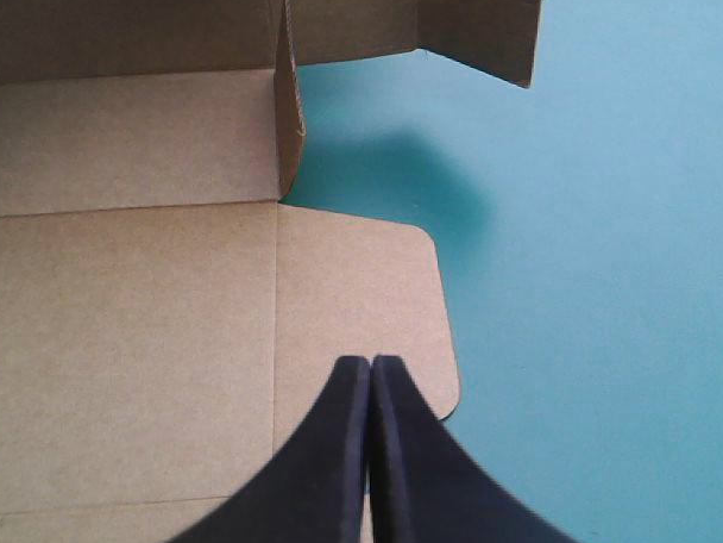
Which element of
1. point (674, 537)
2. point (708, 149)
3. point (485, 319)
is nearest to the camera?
point (674, 537)

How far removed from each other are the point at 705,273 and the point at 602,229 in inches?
2.49

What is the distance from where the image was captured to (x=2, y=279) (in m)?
0.34

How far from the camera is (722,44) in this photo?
48.6 cm

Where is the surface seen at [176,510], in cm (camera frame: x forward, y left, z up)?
(27.6, 8.4, -10.8)

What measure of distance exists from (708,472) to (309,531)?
0.968 ft

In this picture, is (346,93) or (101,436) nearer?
(101,436)

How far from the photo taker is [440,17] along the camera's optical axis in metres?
0.38

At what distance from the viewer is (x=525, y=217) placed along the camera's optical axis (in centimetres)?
38.3

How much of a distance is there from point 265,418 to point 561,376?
158 mm

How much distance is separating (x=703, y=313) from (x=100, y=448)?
332mm

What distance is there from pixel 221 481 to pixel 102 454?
0.196 ft

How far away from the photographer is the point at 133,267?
13.77 inches

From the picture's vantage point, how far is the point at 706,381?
1.044 feet

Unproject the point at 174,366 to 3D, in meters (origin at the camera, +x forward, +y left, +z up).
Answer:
(0.315, 0.099, -0.050)

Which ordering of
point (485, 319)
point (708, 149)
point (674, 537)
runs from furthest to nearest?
point (708, 149), point (485, 319), point (674, 537)

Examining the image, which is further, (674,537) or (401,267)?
(401,267)

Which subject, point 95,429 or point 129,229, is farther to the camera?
point 129,229

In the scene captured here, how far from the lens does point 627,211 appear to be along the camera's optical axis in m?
0.39

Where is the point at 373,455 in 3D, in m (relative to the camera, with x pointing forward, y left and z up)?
(0.101, -0.002, -0.031)

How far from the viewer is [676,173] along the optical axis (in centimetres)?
40.3

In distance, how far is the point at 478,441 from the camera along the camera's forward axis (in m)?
0.30

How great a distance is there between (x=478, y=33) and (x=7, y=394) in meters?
0.34
